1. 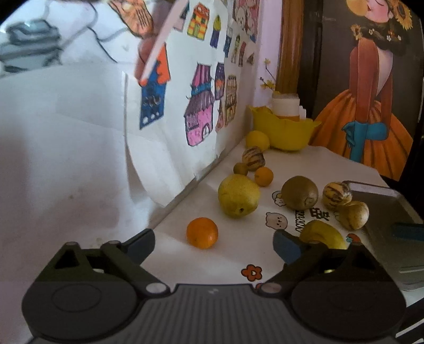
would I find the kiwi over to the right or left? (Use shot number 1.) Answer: right
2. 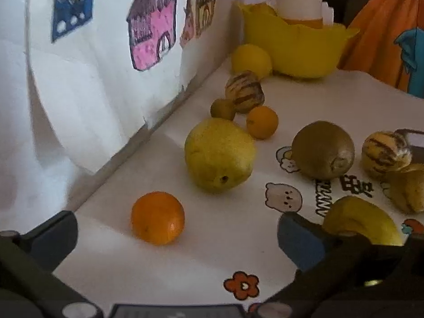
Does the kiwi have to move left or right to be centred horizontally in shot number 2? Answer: left
